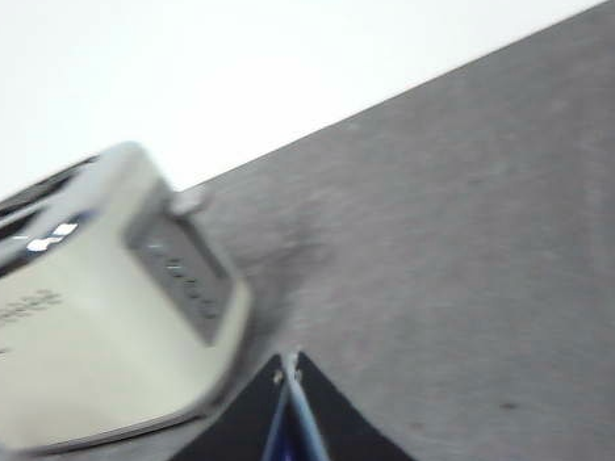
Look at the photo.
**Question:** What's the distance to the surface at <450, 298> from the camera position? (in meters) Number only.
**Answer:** 0.413

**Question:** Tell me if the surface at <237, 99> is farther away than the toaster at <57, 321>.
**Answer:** yes

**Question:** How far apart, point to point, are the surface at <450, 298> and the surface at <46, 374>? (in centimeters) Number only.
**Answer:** 28.8

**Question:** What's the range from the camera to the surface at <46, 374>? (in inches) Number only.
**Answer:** 16.2

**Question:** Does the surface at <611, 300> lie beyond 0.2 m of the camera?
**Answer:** yes

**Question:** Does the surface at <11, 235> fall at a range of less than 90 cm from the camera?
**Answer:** yes

